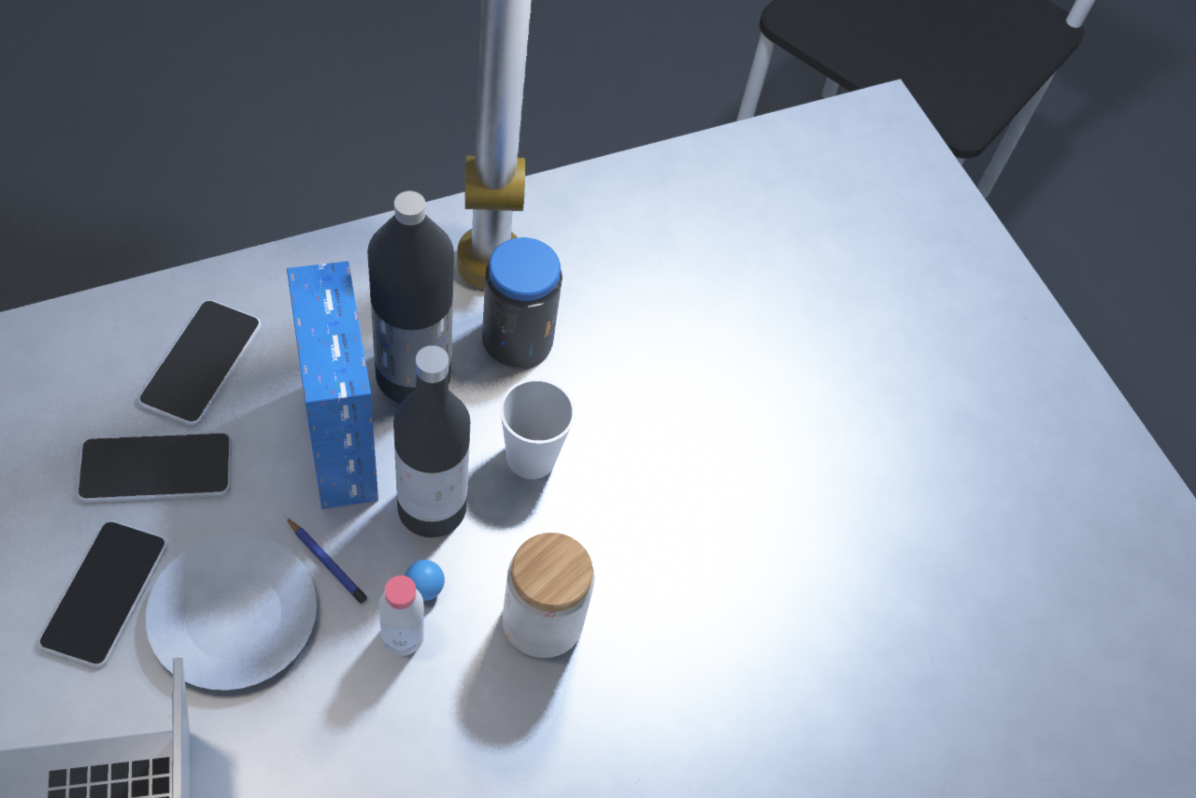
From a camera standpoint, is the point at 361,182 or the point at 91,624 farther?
the point at 361,182

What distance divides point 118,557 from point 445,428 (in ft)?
1.31

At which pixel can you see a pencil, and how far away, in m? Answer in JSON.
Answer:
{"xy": [328, 562], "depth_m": 1.425}

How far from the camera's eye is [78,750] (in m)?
1.29

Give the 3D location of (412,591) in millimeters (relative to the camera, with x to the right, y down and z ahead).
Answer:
(-180, 187, 1299)

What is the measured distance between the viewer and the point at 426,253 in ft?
4.39

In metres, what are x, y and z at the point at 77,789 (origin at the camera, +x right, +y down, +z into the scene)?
(-0.496, 0.371, 1.276)

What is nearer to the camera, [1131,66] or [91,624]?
[91,624]

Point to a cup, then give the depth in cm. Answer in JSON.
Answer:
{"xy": [537, 421], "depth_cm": 151.6}

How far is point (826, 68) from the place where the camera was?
2.21m

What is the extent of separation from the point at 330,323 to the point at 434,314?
0.13 m

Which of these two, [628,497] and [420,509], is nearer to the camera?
[420,509]

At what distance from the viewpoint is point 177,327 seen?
1.57 m

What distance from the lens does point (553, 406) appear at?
1485 mm

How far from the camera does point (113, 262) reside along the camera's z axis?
240.5cm

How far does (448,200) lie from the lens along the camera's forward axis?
5.604 ft

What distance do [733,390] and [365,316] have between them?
448 millimetres

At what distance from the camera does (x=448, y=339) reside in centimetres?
148.2

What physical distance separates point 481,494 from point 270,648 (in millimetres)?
282
